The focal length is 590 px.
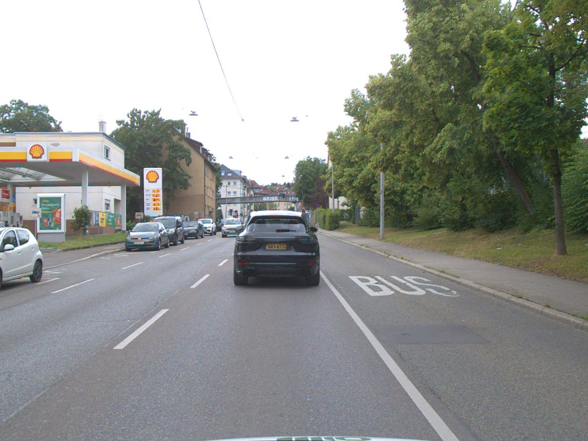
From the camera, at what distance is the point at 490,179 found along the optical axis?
25.1 meters

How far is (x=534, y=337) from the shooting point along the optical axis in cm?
776

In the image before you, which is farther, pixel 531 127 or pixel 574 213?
pixel 574 213

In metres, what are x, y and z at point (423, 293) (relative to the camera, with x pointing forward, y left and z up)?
(12.38, -2.70, -1.44)

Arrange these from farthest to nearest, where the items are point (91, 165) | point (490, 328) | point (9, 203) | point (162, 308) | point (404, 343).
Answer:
point (9, 203)
point (91, 165)
point (162, 308)
point (490, 328)
point (404, 343)

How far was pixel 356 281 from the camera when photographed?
14699 mm

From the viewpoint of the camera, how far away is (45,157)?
3642 centimetres

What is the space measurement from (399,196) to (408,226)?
13.7ft

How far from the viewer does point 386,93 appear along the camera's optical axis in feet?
88.3

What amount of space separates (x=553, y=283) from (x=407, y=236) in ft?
71.9

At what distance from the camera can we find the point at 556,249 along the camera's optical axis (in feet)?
56.0

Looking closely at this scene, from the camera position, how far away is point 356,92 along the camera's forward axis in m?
43.3

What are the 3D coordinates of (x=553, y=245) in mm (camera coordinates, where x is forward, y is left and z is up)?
(18559, -8105, -753)

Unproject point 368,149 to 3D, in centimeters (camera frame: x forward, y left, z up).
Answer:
(4269, -536, 487)

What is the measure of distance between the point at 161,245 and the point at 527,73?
21.1 meters

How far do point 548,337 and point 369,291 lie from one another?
5251 mm

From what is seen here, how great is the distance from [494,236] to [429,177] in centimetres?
871

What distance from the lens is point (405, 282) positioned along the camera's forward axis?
1440 centimetres

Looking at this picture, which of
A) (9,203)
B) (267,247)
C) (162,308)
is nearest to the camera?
(162,308)

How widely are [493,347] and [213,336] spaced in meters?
3.49

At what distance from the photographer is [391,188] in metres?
39.0

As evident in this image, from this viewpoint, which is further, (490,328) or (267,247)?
(267,247)

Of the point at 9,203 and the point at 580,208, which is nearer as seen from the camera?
the point at 580,208
